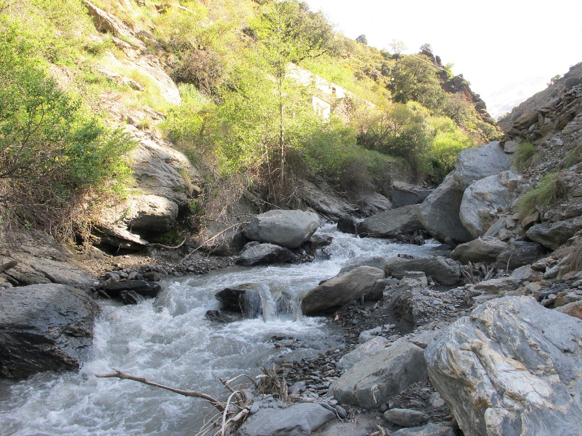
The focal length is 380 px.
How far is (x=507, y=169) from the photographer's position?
10133mm

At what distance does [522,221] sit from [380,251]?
4419 millimetres

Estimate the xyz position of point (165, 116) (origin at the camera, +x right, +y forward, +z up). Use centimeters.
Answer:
(-423, 1298, 344)

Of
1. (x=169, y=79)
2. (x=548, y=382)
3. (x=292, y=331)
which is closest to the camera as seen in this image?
(x=548, y=382)

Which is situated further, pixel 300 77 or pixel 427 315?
pixel 300 77

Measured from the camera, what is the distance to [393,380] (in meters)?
3.49

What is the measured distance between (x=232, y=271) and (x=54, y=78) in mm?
6758

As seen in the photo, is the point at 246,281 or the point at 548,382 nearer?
the point at 548,382

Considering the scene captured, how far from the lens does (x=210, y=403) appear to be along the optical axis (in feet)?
14.1

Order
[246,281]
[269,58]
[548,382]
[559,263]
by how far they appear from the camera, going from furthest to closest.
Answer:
[269,58] > [246,281] > [559,263] > [548,382]

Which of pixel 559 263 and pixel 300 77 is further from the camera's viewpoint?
pixel 300 77

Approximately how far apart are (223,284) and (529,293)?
5.57m

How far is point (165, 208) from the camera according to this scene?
9.34m

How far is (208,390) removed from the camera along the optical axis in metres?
4.59

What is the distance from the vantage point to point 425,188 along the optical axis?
20.4 meters

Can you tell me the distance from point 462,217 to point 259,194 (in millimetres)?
6494

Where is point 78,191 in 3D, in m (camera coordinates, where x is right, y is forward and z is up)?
(-4.30, 7.76, 0.54)

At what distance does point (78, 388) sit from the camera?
460cm

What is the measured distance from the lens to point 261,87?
12.1 metres

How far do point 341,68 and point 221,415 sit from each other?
29937mm

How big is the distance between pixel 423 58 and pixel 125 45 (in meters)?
35.2

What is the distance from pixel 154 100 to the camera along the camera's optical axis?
13.6 meters

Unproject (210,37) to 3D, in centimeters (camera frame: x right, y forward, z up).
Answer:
(-382, 1812, 851)
